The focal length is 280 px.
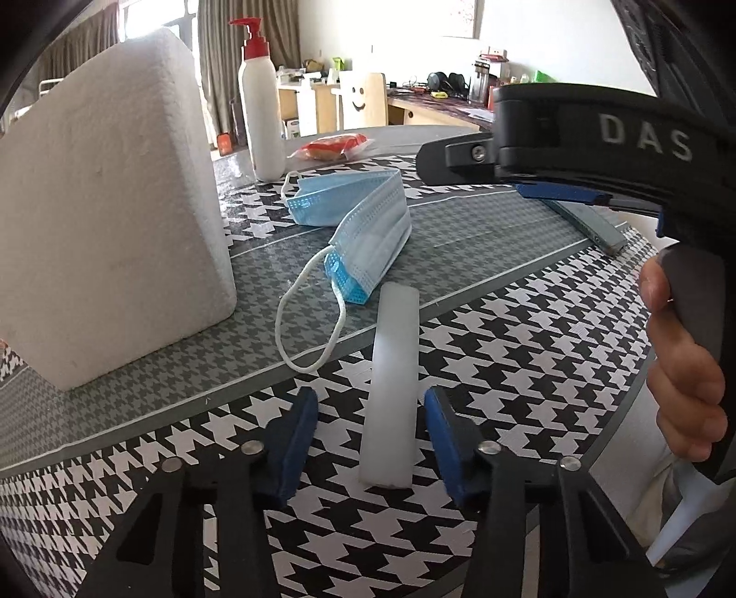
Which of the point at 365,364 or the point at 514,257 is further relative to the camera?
the point at 514,257

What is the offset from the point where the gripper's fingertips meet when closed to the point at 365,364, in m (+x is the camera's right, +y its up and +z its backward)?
(-0.002, 0.013, -0.011)

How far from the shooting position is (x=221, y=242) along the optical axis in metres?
0.154

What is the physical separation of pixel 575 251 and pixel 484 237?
10.5 cm

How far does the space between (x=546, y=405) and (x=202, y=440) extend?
0.176 m

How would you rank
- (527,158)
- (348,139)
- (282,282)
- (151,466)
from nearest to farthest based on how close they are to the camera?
1. (527,158)
2. (151,466)
3. (282,282)
4. (348,139)

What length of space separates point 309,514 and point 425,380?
3.28 inches

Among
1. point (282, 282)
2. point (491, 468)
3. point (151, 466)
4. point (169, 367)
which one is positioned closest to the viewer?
point (491, 468)

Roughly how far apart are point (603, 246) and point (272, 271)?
32.1 cm

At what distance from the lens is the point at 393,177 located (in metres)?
0.175

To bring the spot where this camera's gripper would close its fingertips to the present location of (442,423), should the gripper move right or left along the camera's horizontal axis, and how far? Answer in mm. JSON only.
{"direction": "right", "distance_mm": 25}

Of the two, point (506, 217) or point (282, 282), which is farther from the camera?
point (506, 217)

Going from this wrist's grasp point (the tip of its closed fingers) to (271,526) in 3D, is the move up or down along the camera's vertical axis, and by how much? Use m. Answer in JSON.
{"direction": "down", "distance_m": 0.051}

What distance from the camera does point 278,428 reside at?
0.289 ft

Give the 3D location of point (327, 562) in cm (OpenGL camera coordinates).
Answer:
(-1.7, -9.7, -8.2)

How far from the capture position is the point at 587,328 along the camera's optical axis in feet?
0.523

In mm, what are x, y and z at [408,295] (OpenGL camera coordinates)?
(22, 14, -158)

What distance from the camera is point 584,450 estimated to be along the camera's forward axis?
0.353 ft

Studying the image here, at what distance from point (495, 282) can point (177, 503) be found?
20.4cm

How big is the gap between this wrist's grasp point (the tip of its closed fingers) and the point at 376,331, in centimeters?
3.7

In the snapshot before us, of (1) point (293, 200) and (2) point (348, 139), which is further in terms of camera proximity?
(2) point (348, 139)

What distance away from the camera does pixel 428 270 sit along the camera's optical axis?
0.608 feet

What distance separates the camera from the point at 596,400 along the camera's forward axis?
0.125 meters

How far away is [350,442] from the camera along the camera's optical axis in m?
0.116

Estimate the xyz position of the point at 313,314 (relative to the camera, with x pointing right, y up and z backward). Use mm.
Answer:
(-32, 3, -159)

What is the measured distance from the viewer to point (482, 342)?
0.150 meters

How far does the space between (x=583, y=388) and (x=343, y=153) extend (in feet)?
1.067
